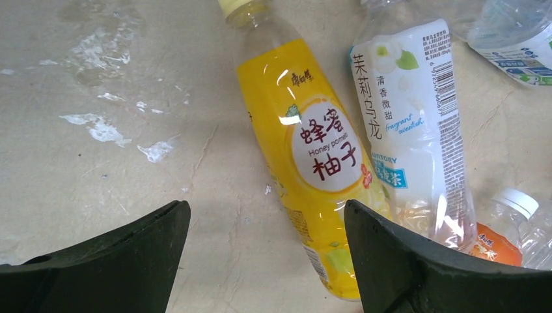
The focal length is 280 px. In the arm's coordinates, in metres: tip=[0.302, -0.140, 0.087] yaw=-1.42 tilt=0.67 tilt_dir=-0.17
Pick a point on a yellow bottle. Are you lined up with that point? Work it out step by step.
Yellow bottle: at (312, 156)
Going straight down, the gripper lands at: (246, 170)
Gap right in the image ≈ 0.030 m
Gap up in the image ≈ 0.022 m
Image right, in the arm's axes = (cos(yaw), sin(yaw)) = (cos(-1.42), sin(-1.42)) = (0.150, -0.989)
Image up, in the arm's axes = (-sin(yaw), cos(yaw)) = (0.989, 0.150)
Move = gap right × image right + gap up × image up = 0.030 × (0.150, -0.989) + 0.022 × (0.989, 0.150) = (0.026, -0.026) m
Target = tip + move = (0.302, -0.140) + (0.026, -0.026) = (0.328, -0.166) m
Distance to move = √(0.026² + (-0.026)²) = 0.037 m
Lined up (within 0.02 m)? 0.037 ≥ 0.02, so no
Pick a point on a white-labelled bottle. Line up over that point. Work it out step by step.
White-labelled bottle: at (416, 130)
Going straight down, the gripper lands at: (246, 170)
Gap right in the image ≈ 0.098 m
Gap up in the image ≈ 0.037 m
Image right, in the arm's axes = (cos(yaw), sin(yaw)) = (cos(-1.42), sin(-1.42)) = (0.150, -0.989)
Image up, in the arm's axes = (-sin(yaw), cos(yaw)) = (0.989, 0.150)
Move = gap right × image right + gap up × image up = 0.098 × (0.150, -0.989) + 0.037 × (0.989, 0.150) = (0.051, -0.091) m
Target = tip + move = (0.302, -0.140) + (0.051, -0.091) = (0.353, -0.231) m
Distance to move = √(0.051² + (-0.091)²) = 0.104 m
Lined up before moving (within 0.02 m)? 0.104 ≥ 0.02, so no
